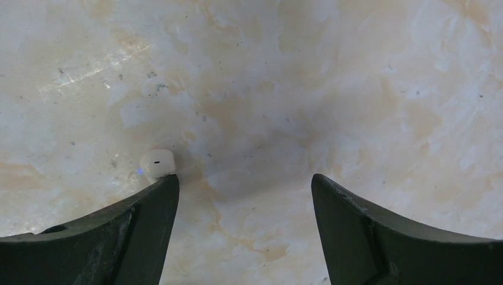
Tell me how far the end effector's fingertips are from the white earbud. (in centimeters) approximately 5.0 centimeters
